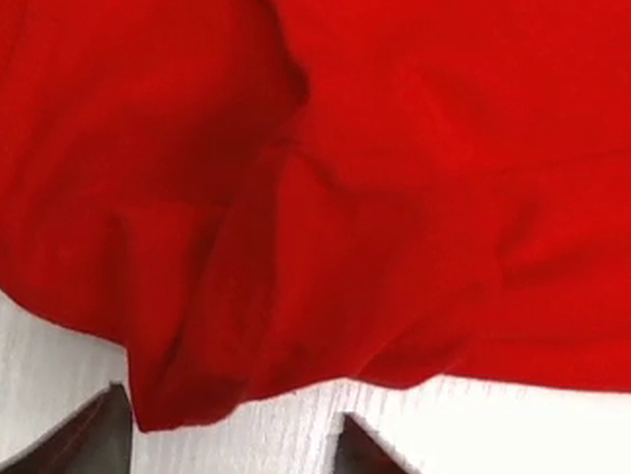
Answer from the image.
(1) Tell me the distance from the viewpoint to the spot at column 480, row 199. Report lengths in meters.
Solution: 0.197
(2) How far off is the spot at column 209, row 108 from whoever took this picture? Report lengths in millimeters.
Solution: 181
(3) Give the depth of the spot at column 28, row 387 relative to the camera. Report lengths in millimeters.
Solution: 183
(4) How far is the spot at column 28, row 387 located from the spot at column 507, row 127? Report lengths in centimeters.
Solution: 13.7
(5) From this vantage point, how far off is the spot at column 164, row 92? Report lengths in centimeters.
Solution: 17.8
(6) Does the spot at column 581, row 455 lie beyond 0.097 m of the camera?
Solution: yes
